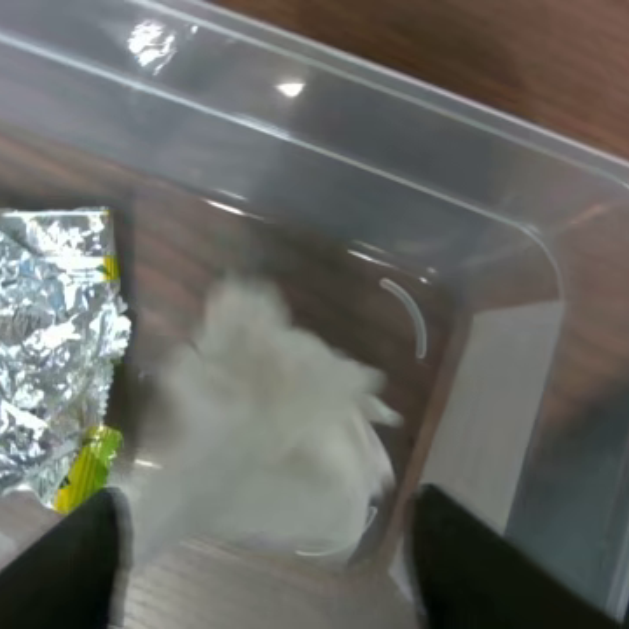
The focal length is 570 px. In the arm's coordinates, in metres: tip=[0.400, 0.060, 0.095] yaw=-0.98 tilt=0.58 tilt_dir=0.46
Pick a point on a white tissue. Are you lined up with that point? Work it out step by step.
White tissue: pixel (269, 481)
Spot straight below the gripper: (239, 447)
Gap right in the image ≈ 0.011 m
Gap up in the image ≈ -0.011 m
Image right, in the arm's axes = (cos(yaw), sin(yaw)) = (cos(-0.98), sin(-0.98)) = (0.557, -0.830)
Image up, in the arm's axes = (-sin(yaw), cos(yaw)) = (0.830, 0.557)
Move = gap right × image right + gap up × image up = 0.011 × (0.557, -0.830) + (-0.011) × (0.830, 0.557) = (-0.003, -0.015) m
Goal = tip + move = (0.400, 0.060) + (-0.003, -0.015) = (0.397, 0.045) m
Distance to move = √((-0.003)² + (-0.015)²) = 0.015 m
Lined up (within 0.02 m)? 0.015 < 0.02, so yes
